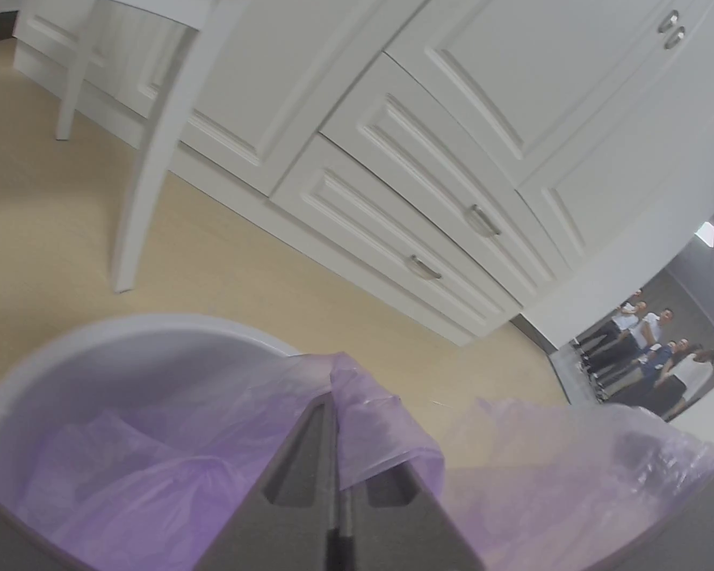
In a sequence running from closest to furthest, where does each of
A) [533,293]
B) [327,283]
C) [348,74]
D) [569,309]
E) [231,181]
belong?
1. [348,74]
2. [231,181]
3. [327,283]
4. [533,293]
5. [569,309]

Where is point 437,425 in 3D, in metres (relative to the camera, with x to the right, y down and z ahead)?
(0.193, 0.333, 0.624)

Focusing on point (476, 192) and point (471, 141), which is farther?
point (476, 192)

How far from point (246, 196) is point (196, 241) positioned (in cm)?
15.6

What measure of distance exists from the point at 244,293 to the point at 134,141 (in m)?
0.426

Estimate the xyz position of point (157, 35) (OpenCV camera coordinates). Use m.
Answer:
(-0.352, -0.440, 0.301)

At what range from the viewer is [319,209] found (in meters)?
0.575

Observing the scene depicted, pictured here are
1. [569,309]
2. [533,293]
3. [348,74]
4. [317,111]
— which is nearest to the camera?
[348,74]

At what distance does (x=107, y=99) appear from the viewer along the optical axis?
14.34 inches

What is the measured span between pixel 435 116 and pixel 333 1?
0.868 feet

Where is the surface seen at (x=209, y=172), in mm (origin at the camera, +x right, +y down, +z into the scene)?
(-309, -234, 508)

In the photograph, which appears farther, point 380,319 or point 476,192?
point 380,319

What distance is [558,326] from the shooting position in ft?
6.174

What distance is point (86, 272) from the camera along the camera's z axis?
285 mm

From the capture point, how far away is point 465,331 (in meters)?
0.893

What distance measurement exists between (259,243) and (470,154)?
0.477 meters

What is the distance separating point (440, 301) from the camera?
30.75 inches

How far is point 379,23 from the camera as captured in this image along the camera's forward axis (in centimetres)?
33.4

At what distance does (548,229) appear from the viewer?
61.9 centimetres

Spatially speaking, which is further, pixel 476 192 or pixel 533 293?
pixel 533 293

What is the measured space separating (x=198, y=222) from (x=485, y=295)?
29.64 inches

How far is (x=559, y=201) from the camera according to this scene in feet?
1.863

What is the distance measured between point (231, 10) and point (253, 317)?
42.8 cm
